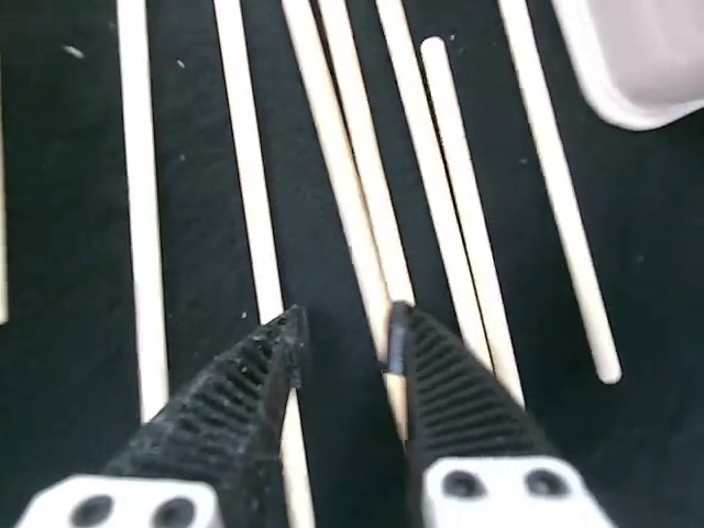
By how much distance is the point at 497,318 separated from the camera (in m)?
0.139

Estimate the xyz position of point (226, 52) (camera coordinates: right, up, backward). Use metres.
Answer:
(-0.030, 0.051, -0.124)

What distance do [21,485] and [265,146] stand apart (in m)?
0.105

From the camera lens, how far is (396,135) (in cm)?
13.3

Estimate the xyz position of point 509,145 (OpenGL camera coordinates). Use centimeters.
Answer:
(4.5, 3.1, -13.8)

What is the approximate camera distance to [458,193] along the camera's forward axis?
0.136 meters

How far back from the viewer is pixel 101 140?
0.401ft

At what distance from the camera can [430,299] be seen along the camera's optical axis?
5.39 inches

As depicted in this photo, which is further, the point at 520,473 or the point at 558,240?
the point at 558,240

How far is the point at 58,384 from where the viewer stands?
0.124 meters

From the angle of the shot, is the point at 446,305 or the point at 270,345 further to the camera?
the point at 446,305

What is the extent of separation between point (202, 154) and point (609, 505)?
154 millimetres

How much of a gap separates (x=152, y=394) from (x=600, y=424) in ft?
0.412

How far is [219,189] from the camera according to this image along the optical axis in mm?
127

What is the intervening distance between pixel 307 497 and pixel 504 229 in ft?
0.296

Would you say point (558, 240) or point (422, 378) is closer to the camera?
point (422, 378)

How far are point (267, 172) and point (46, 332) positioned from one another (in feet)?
0.220

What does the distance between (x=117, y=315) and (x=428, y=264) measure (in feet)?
0.267

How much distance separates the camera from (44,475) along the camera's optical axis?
125 mm

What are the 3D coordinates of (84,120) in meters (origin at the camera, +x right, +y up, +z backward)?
(-0.063, 0.033, -0.121)

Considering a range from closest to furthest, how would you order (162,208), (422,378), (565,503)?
(565,503), (422,378), (162,208)

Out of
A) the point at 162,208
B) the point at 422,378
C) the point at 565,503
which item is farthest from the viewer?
the point at 162,208

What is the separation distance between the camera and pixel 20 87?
0.119 meters
